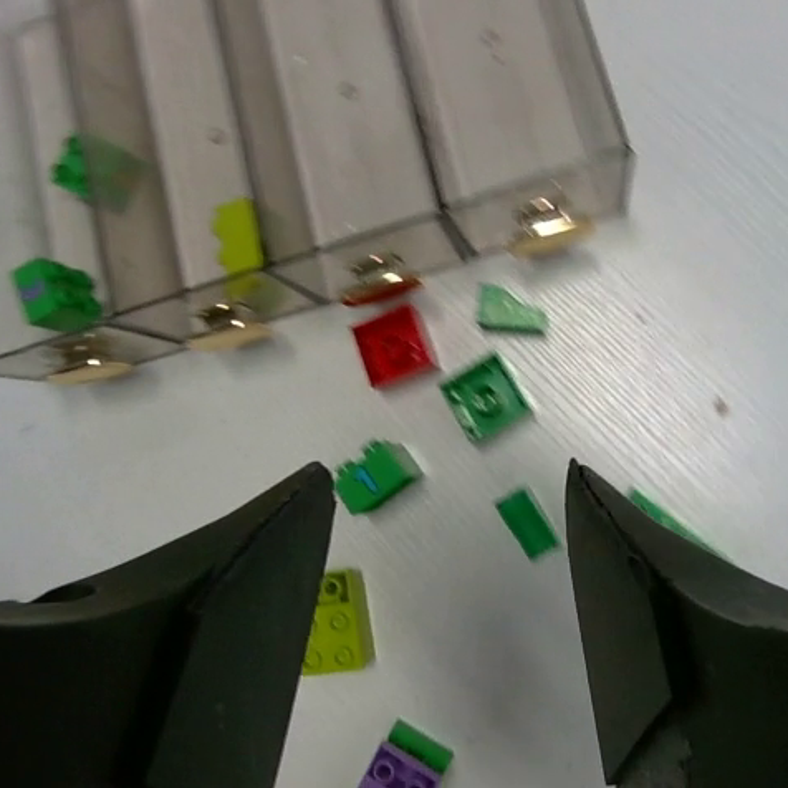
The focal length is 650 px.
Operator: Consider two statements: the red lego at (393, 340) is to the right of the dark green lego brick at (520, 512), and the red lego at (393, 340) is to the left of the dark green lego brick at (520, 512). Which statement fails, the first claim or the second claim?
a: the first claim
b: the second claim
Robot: a
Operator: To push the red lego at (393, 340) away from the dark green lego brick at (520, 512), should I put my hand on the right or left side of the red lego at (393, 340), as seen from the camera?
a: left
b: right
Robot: b
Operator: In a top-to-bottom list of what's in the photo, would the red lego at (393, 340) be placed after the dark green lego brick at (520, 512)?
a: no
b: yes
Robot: a
